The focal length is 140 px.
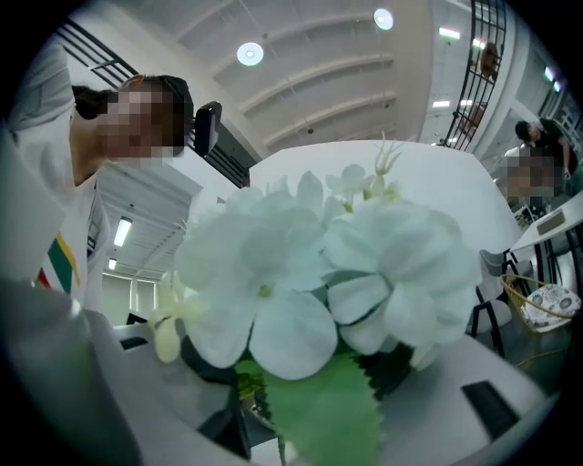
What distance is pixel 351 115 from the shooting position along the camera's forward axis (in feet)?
13.408

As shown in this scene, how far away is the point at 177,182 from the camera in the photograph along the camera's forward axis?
1.222 meters

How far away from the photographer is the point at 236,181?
248.1 cm

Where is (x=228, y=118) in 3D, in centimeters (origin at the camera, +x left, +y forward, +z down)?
(159.3, 263.4, -286.8)

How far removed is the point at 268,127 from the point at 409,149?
467.9 cm

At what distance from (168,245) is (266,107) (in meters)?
5.041

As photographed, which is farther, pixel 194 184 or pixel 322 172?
pixel 322 172

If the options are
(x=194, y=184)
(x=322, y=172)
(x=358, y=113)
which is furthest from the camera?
(x=358, y=113)

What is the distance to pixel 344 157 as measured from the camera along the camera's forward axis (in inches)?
75.71

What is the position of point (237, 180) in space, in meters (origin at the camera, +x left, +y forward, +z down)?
(1.095, 2.525, -1.066)

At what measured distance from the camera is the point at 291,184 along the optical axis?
2.133m

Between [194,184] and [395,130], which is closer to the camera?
[194,184]

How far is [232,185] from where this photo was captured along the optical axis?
6.534 feet

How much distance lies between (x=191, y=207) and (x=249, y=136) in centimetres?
344.4

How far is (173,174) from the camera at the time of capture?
1.122m

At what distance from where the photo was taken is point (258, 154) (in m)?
3.770

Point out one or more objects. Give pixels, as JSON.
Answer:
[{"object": "blooms", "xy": [318, 274]}]

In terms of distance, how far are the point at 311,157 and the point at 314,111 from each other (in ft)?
12.054
